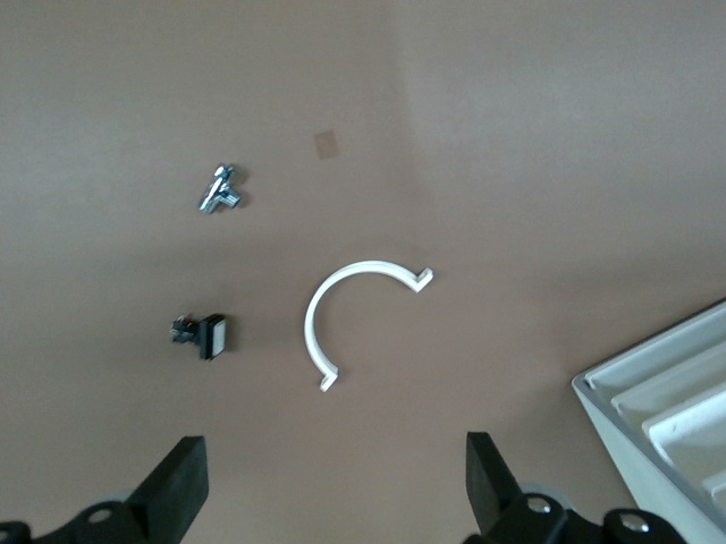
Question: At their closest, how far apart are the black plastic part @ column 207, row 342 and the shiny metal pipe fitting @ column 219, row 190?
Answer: 0.124 meters

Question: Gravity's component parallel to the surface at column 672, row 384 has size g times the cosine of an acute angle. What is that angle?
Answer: 31 deg

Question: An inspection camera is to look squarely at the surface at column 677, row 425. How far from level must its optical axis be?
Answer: 87 deg

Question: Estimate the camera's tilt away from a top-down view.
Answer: 12 deg

